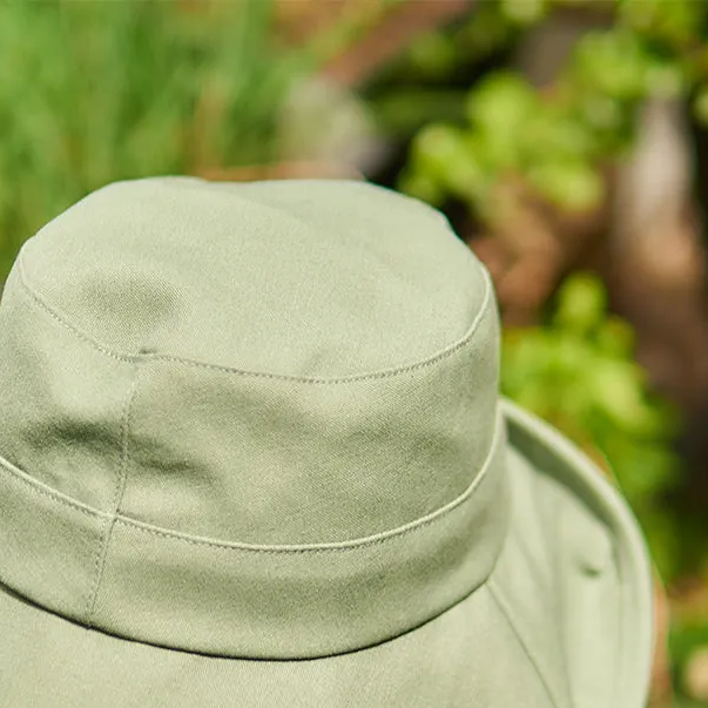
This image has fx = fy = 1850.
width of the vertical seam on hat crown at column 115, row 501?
0.3 cm.
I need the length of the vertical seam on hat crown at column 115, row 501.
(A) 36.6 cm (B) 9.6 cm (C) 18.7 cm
B
